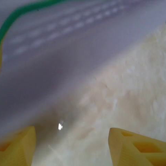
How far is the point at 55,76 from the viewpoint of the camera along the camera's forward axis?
12.1 centimetres

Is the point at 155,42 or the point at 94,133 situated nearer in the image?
the point at 94,133

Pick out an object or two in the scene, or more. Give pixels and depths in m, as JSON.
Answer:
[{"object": "lavender basket", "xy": [66, 59], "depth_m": 0.129}]

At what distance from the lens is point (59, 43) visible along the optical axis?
0.125 metres

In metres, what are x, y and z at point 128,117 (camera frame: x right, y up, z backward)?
(0.057, -0.043, -0.175)

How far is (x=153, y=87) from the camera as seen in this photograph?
0.214m

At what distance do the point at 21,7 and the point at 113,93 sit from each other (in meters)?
0.126

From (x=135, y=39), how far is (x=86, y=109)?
0.411 ft

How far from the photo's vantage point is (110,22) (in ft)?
0.551

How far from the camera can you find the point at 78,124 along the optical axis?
0.131 metres

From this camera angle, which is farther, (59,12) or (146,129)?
(146,129)

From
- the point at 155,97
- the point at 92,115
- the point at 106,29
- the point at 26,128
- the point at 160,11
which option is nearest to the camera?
the point at 26,128

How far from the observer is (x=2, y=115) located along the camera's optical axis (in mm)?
93

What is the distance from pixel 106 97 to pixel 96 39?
65mm

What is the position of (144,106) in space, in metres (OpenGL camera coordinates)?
(0.085, -0.032, -0.196)

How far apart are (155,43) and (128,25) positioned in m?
0.070

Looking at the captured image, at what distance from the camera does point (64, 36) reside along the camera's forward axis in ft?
0.423

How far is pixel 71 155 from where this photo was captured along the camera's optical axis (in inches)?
4.87
